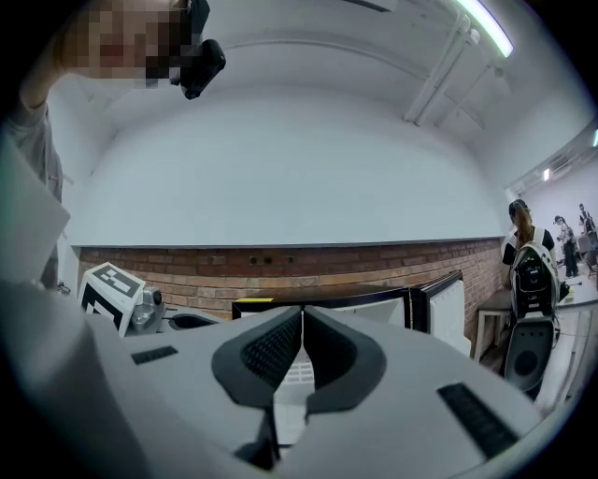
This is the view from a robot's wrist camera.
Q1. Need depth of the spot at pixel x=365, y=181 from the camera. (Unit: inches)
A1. 29.1 inches

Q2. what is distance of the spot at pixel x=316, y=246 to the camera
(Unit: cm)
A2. 65.1 centimetres

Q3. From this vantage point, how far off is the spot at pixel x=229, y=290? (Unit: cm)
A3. 64.6 centimetres

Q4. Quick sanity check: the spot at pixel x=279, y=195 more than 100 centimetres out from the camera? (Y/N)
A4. N

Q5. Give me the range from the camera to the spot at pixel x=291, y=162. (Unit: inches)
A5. 28.5 inches

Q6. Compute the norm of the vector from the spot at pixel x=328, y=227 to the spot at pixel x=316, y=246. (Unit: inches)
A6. 4.1 inches

